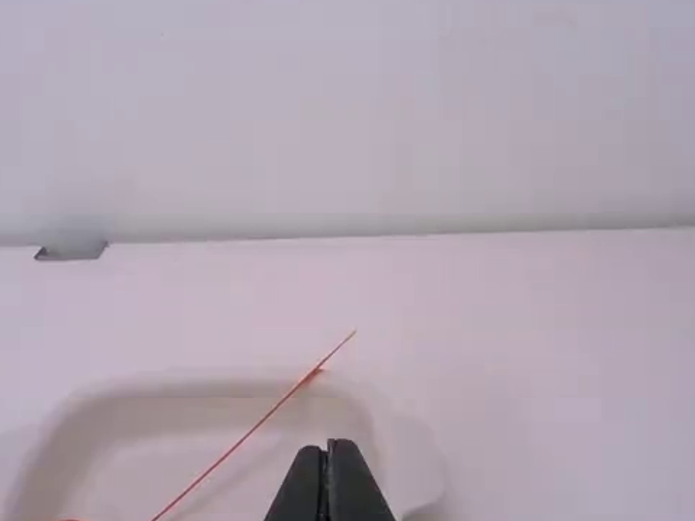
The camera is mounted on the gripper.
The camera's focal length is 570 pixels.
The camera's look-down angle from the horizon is 30°.
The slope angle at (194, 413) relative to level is 71°.
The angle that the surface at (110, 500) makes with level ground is 1°.
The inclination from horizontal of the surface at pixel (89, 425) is 76°.
